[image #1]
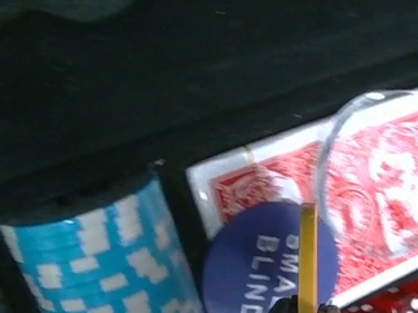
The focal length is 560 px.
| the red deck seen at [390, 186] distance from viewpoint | 18.3 cm. |
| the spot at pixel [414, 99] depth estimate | 18.0 cm. |
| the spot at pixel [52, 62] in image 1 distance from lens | 12.4 cm. |
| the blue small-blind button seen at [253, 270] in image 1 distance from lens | 17.1 cm. |
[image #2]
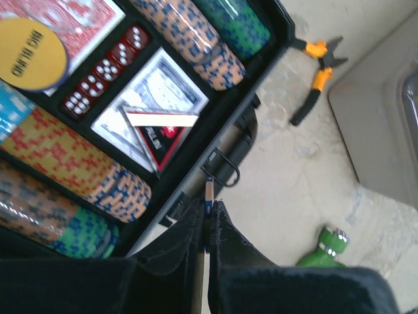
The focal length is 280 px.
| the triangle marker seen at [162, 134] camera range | 25.4 cm. |
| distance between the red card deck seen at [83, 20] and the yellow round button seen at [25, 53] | 4.9 cm. |
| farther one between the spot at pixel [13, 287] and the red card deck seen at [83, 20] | The red card deck seen at [83, 20]. |
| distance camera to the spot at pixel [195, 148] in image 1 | 15.4 cm. |
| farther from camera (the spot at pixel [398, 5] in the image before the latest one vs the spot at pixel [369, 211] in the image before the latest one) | The spot at pixel [369, 211] in the image before the latest one. |
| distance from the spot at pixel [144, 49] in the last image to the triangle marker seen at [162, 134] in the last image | 7.4 cm. |
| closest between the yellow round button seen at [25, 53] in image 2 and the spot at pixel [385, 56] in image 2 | The yellow round button seen at [25, 53] in image 2. |
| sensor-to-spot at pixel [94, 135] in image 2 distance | 23.7 cm. |
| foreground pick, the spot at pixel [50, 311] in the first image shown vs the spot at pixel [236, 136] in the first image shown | The spot at pixel [50, 311] in the first image shown. |
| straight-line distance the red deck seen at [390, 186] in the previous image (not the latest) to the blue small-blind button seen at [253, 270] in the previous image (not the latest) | 5.5 cm. |
